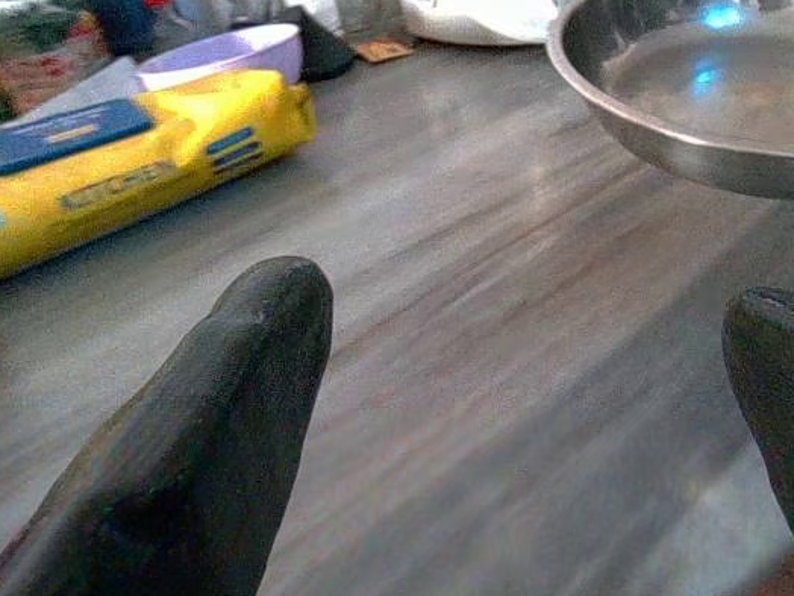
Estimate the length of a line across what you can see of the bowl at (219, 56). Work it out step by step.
Actual size: about 13.0 cm
Opposite edges: (148, 60), (302, 53)
Apparent size = sqrt((302 - 148)^2 + (60 - 53)^2) = 154 px
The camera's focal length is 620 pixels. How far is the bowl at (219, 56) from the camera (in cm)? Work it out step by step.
Distance from the camera = focal length * actual size / apparent size = 620 * 13.0 / 154 = 52.3 cm
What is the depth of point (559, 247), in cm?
26.4
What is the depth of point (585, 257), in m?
0.26
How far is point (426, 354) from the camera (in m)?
0.23
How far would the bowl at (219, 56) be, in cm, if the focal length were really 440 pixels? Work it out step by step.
Distance from the camera = focal length * actual size / apparent size = 440 * 13.0 / 154 = 37.1 cm
